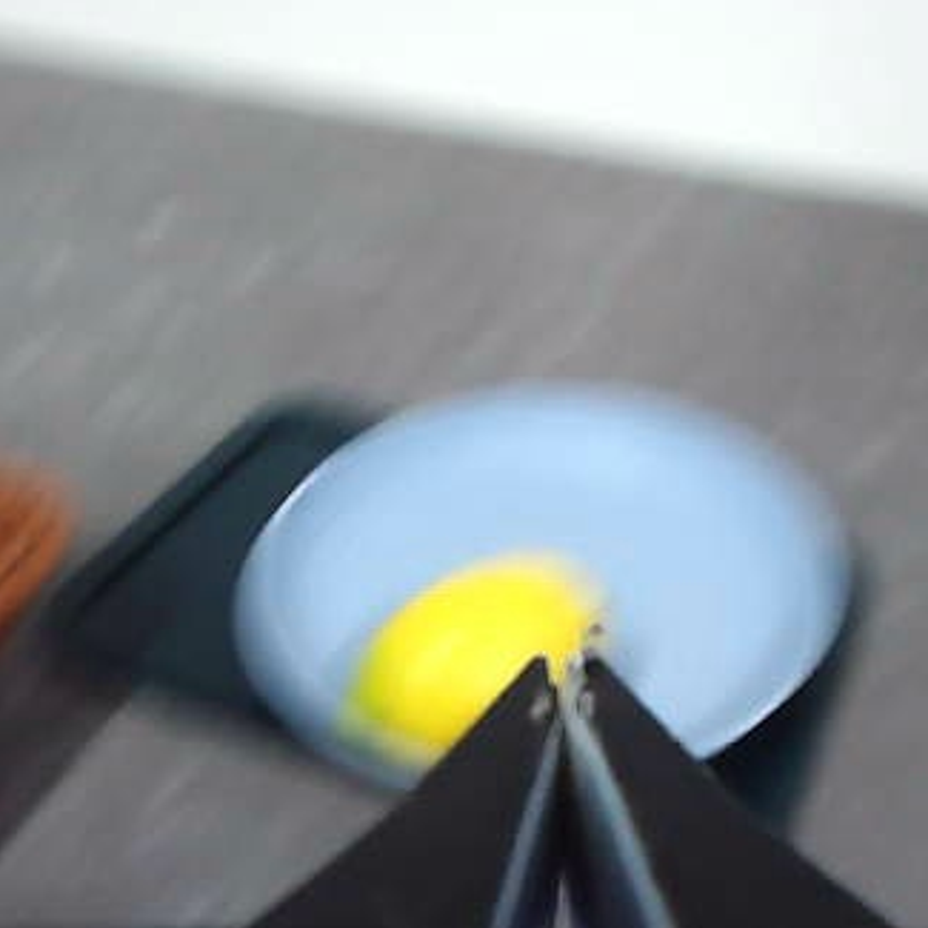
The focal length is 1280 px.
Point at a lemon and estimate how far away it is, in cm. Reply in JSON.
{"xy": [461, 649], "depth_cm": 37.7}
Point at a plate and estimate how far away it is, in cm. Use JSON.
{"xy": [689, 532], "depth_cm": 48.8}
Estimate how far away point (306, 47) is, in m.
0.86
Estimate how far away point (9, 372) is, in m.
0.60
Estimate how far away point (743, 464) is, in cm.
49.4
